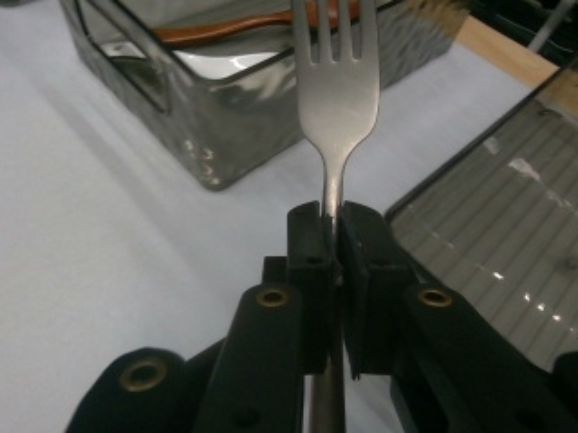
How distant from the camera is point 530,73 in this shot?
1.143 ft

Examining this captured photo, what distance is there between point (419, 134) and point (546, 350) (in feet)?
0.49

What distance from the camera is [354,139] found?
0.10 meters

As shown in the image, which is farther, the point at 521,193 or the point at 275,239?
the point at 521,193

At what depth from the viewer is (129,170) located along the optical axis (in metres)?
0.22

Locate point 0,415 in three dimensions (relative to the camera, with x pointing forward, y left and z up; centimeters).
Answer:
(15.0, 11.0, -7.6)

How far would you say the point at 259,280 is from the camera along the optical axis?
194 millimetres

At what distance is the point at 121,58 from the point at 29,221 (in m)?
0.10

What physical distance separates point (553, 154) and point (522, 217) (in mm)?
73

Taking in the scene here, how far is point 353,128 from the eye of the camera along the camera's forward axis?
105 millimetres

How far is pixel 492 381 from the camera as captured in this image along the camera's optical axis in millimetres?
50

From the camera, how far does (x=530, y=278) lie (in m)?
0.22

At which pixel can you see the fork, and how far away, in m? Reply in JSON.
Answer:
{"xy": [335, 85], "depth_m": 0.109}

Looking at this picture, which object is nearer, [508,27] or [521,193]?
[521,193]

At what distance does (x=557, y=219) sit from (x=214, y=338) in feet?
0.72

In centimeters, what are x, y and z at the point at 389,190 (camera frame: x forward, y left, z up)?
(24.0, -6.1, 1.6)

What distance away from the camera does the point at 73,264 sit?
185mm

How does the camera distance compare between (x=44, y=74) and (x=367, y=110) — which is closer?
(x=367, y=110)
